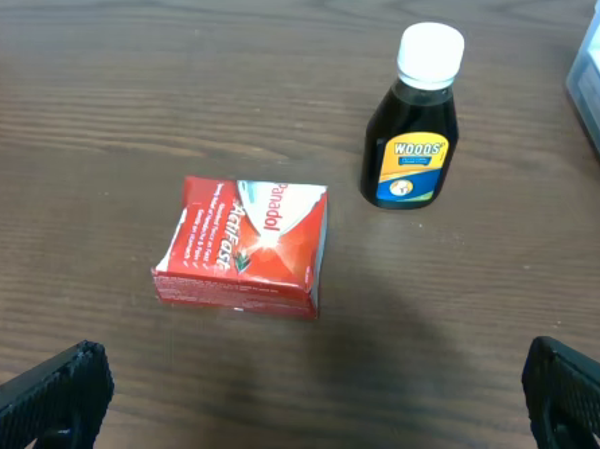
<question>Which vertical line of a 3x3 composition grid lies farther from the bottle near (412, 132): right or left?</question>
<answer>left</answer>
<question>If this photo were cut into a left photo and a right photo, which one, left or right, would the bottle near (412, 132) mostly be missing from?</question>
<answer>left</answer>
